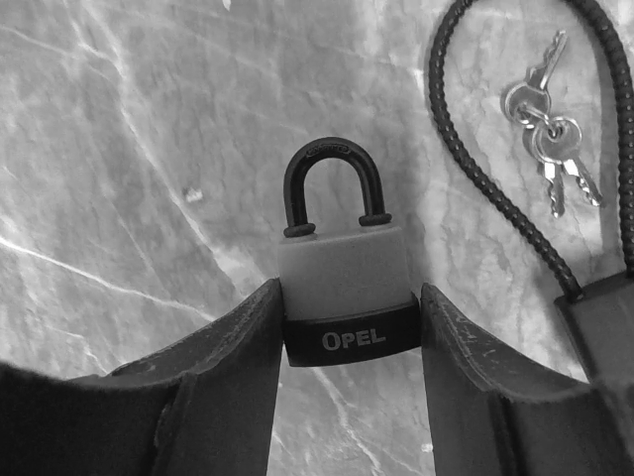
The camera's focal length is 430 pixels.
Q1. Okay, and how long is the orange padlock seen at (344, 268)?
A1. 7.1 centimeters

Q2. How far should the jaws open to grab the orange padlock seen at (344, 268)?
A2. 4.0 centimeters

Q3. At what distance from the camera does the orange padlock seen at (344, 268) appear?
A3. 13.4 centimeters

